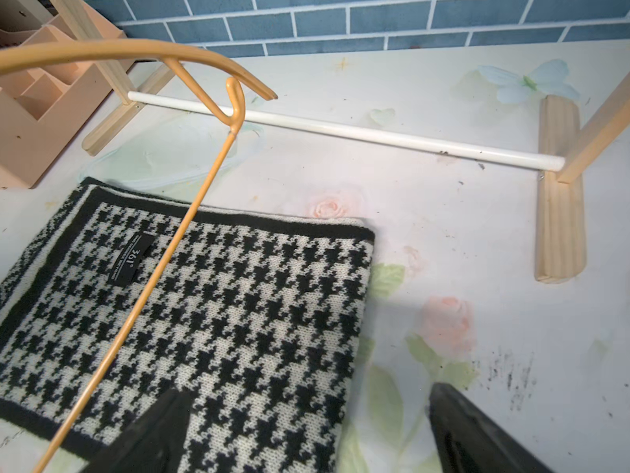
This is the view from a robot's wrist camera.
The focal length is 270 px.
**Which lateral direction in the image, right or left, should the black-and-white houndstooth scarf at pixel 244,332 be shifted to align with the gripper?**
Right.

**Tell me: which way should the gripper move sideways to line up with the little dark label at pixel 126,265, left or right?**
Left.

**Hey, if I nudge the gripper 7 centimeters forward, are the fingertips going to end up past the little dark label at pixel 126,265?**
No.

